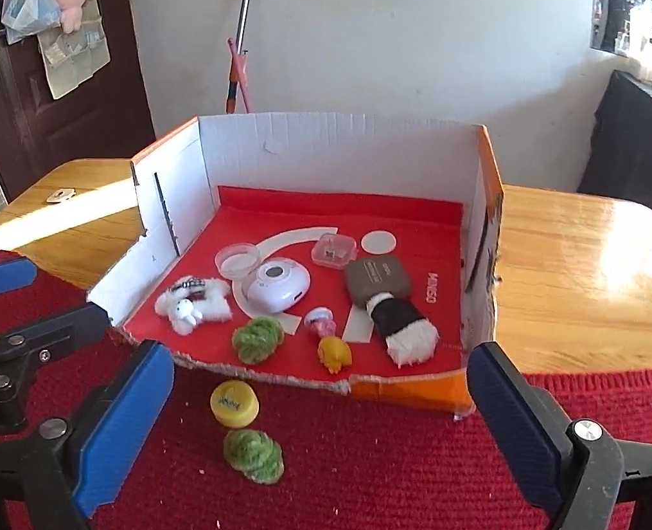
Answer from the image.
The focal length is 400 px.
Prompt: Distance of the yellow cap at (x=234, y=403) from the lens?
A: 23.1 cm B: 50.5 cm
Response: A

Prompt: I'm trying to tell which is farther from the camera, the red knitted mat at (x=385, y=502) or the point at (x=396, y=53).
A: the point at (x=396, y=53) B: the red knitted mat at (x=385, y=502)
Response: A

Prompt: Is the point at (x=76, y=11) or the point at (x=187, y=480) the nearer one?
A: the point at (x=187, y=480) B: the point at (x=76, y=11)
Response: A

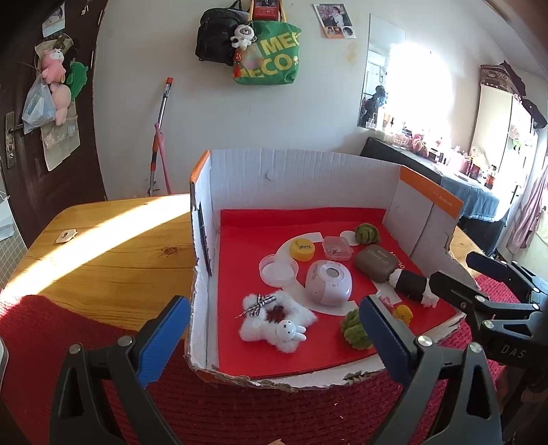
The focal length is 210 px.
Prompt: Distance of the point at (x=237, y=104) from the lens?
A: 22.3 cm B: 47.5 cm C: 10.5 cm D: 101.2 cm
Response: D

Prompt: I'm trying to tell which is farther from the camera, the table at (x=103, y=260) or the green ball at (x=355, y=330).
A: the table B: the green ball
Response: A

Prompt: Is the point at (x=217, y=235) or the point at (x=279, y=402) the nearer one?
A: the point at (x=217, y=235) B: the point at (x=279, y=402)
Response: B

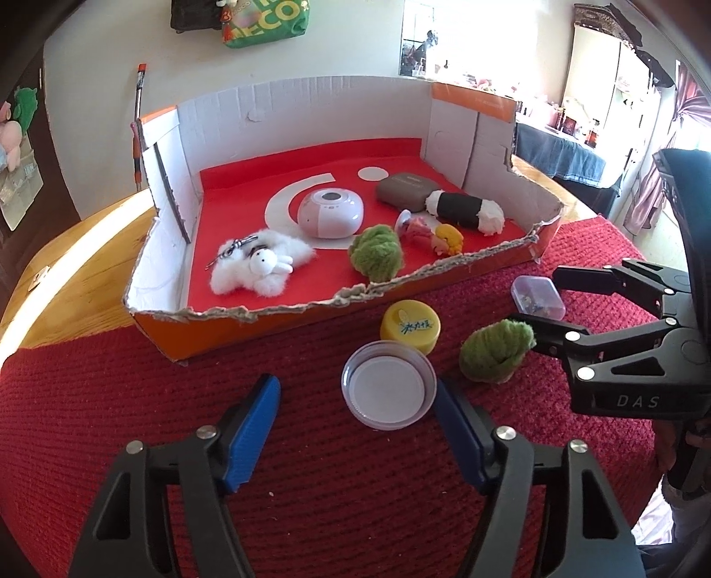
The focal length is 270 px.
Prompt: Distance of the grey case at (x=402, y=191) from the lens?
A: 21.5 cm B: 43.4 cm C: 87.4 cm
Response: A

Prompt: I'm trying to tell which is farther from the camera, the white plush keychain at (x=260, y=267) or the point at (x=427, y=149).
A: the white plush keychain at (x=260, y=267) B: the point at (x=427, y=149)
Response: B

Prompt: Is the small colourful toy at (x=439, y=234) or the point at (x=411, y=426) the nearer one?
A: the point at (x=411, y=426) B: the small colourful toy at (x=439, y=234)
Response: A

